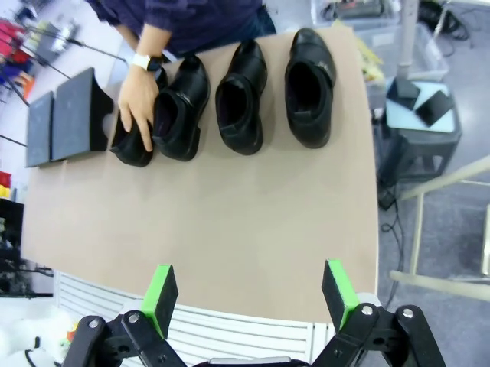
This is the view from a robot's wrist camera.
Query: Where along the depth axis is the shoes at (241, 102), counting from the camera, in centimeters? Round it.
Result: 50 cm
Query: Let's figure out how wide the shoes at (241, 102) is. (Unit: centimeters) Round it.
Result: 8 cm
